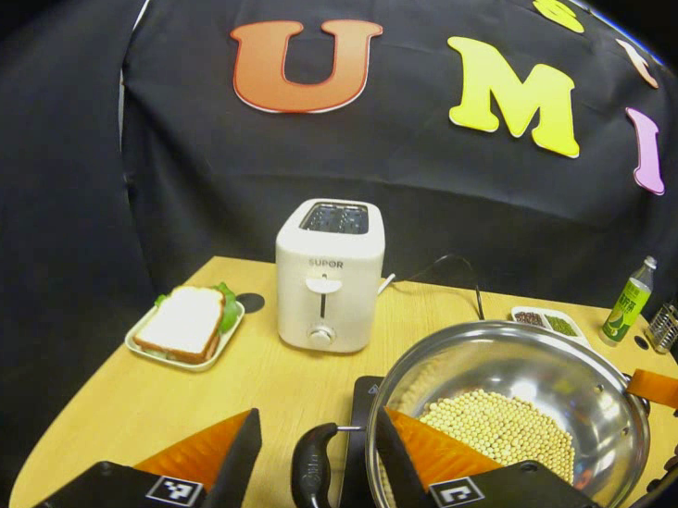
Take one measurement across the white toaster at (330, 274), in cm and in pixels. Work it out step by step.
Physical size ≈ 10.9 cm
Edges: (277, 269), (381, 280)
Apparent size = √((381 − 277)² + (280 − 269)²) = 105 px
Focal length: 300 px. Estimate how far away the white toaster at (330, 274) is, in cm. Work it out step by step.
Distance = focal length × physical size / apparent size = 300 × 10.9 / 105 = 31.1 cm
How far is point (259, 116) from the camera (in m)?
0.458
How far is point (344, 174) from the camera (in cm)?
52.4
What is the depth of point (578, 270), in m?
0.537
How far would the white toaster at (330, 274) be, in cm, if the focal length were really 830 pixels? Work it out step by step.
Distance = focal length × physical size / apparent size = 830 × 10.9 / 105 = 86.2 cm
